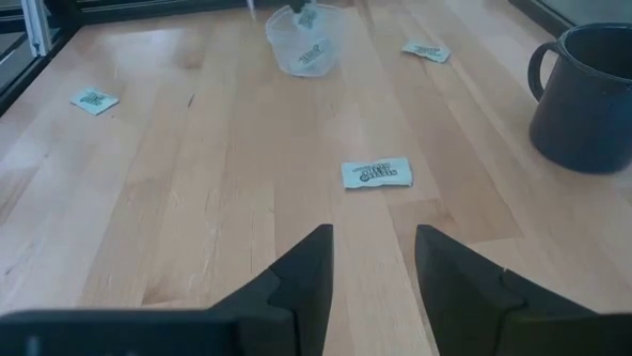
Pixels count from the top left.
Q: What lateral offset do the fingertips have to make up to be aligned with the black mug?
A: 18.4 cm to the right
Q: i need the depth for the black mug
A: 24.9 cm
